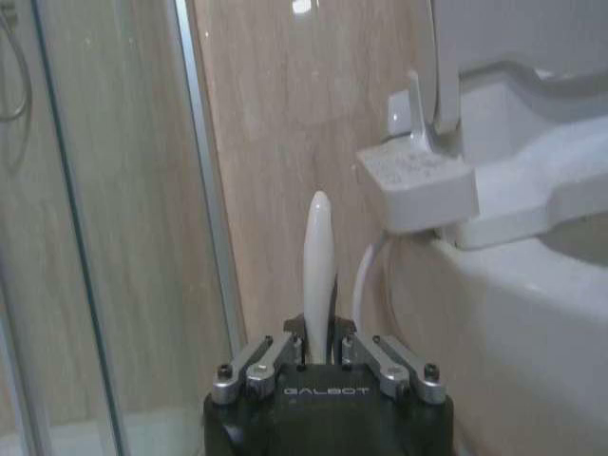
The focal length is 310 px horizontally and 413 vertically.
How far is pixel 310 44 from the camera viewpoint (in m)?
0.67

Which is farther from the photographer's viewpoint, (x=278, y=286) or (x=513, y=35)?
(x=278, y=286)

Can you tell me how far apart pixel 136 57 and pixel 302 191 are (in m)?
0.45

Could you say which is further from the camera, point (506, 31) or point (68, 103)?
point (68, 103)

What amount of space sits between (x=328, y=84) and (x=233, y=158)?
247 millimetres

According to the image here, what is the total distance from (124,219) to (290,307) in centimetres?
40.6

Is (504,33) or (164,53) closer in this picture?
(504,33)

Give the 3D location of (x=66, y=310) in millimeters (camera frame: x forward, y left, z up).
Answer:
(737, 586, -135)

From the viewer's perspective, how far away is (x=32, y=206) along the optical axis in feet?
2.40

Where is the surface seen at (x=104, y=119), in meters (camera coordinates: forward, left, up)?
(0.714, 0.479, 0.206)

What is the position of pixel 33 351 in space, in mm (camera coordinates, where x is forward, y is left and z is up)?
(753, 677, -213)

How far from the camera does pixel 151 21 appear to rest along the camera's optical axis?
68.8 cm

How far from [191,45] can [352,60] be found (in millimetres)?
355

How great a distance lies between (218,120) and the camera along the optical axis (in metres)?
0.70

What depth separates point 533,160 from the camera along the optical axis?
0.33 meters

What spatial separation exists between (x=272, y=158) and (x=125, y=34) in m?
0.40

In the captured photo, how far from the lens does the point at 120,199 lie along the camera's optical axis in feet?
2.29

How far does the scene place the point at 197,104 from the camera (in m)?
0.69

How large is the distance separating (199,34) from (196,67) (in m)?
0.06

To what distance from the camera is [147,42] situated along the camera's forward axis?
68.4 cm

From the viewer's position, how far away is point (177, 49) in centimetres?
69.0
